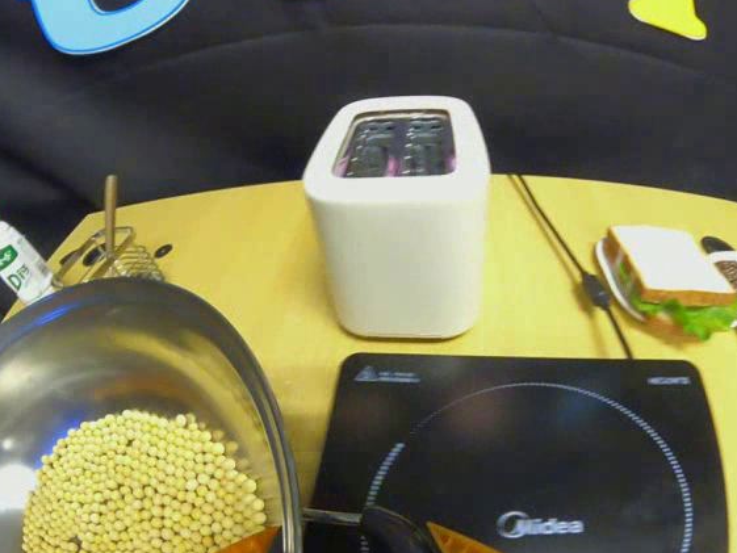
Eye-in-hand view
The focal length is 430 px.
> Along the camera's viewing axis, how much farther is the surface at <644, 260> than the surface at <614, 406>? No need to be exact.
0.11 m
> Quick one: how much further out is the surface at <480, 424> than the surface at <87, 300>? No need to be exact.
0.05 m
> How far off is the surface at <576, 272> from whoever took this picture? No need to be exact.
0.40 m
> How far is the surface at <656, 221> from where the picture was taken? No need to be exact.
0.45 m
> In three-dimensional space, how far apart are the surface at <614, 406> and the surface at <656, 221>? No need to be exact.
0.35 m
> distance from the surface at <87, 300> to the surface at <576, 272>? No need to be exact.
0.42 m
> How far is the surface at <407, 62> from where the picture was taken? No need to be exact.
0.57 m
